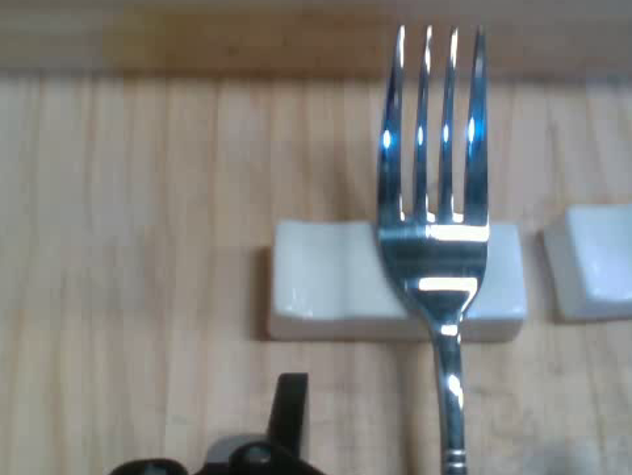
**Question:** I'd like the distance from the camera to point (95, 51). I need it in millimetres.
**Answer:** about 267 millimetres

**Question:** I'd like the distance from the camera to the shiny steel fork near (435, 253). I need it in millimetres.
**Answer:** about 228 millimetres

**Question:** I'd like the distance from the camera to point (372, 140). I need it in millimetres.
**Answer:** about 272 millimetres

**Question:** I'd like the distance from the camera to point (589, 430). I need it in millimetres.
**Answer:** about 229 millimetres

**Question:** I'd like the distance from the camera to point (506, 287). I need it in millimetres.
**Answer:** about 230 millimetres

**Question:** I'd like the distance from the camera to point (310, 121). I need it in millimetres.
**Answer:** about 274 millimetres

